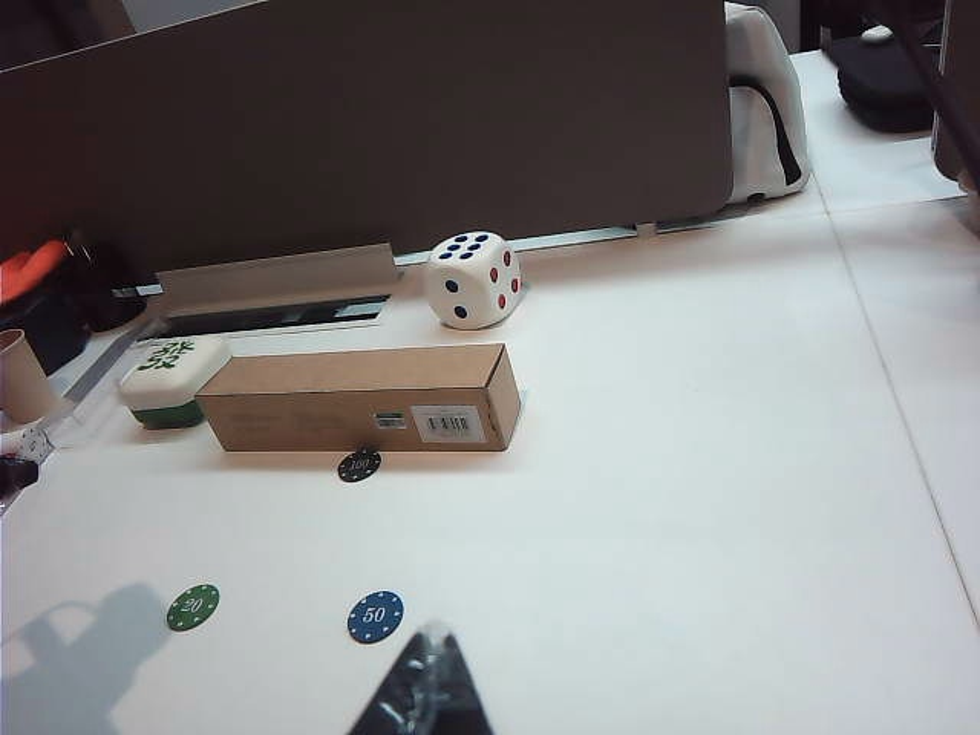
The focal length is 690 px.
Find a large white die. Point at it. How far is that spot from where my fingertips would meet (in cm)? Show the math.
Where the fingertips would meet: at (433, 636), depth ≈ 9.6 cm
Large white die: at (472, 279), depth ≈ 72.2 cm
Ahead = object depth − fingertip depth = 72.2 − 9.6 = 62.6 cm
Right of the fingertips ≈ -1.9 cm
Down from the fingertips ≈ -12.6 cm
Straight-line distance = √(ahead² + right² + down²) = √(62.6² + (-1.9)² + (-12.6)²) = 63.9 cm
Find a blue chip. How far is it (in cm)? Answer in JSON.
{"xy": [375, 617], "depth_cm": 47.1}
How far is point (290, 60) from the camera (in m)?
0.789
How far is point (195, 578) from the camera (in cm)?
54.5
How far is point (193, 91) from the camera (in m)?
0.836
